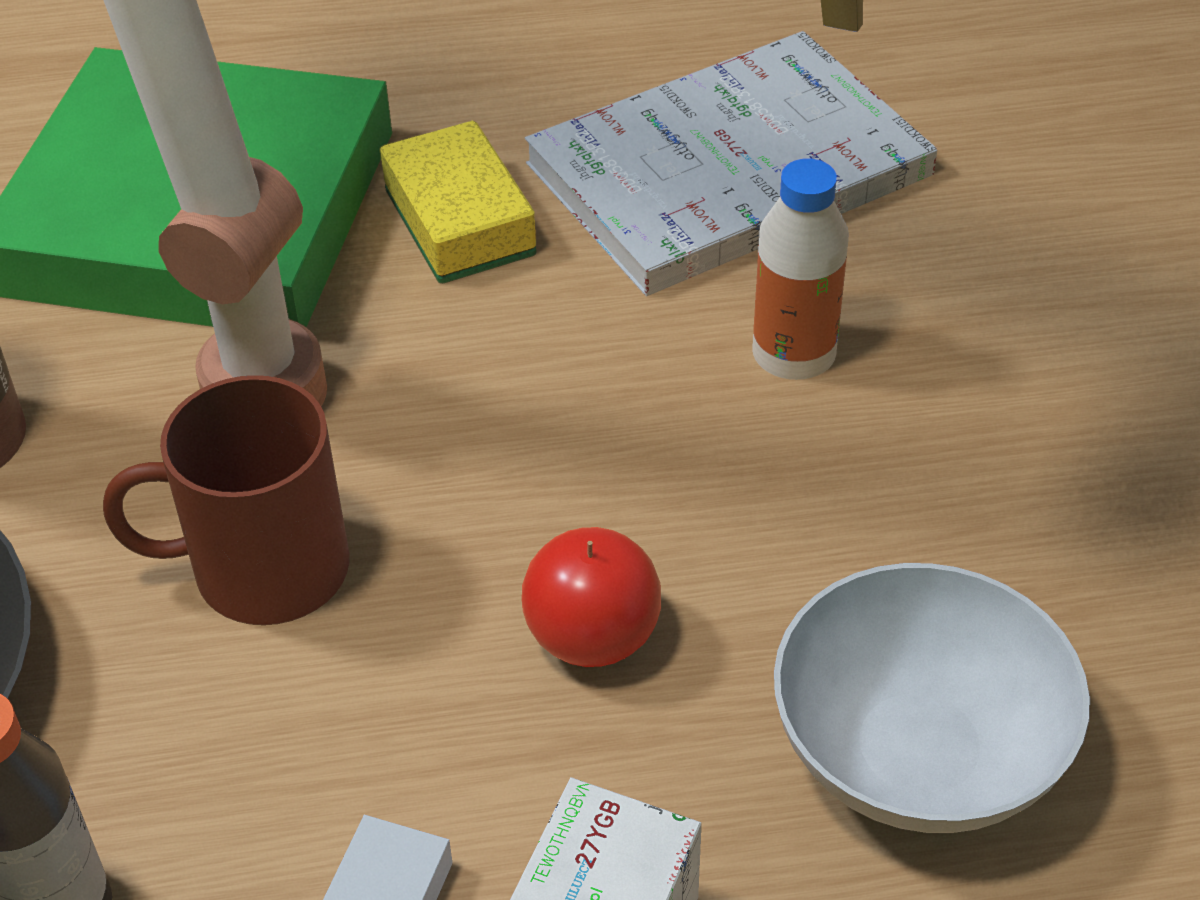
In this image, the depth of the mug @ <253, 533> is roughly 95.5 centimetres.
Of the two, the bowl @ <930, 696> and the book @ <722, 157>, the one nearest the camera is the bowl.
The camera is separated from the sponge @ <458, 201> by 118.1 centimetres.
In this image, the depth of pixel <1184, 399> is roughly 111.0 centimetres.
Relative to the camera, pixel <563, 615> sits at a depth of 94.7 centimetres.
